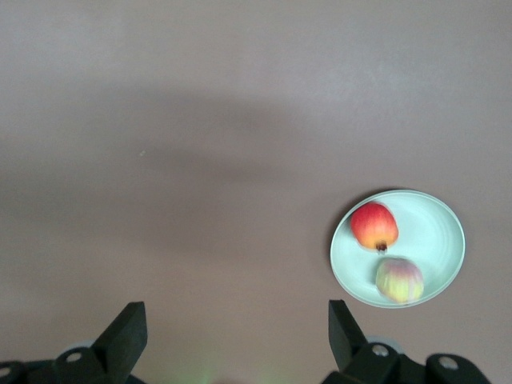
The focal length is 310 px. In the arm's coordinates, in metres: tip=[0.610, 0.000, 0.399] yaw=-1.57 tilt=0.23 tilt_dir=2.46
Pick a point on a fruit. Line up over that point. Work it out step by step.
Fruit: at (374, 227)
Going straight down, the gripper lands at: (281, 162)
Offset right in the picture: about 0.151 m
Offset up in the picture: about -0.091 m
Picture right, in the arm's axes = (cos(yaw), sin(yaw)) = (cos(-1.57), sin(-1.57)) = (0.001, -1.000)
Picture up, in the arm's axes = (-sin(yaw), cos(yaw)) = (1.000, 0.001)
Move = offset right * picture right + offset up * picture up = 0.151 * (0.001, -1.000) + (-0.091) * (1.000, 0.001) = (-0.091, -0.151) m
Goal = tip + move = (0.610, 0.000) + (-0.091, -0.151) = (0.519, -0.151) m
Length of the move = sqrt((-0.091)^2 + (-0.151)^2) = 0.176 m
Lined up to begin with (within 0.02 m)? 0.176 >= 0.02, so no
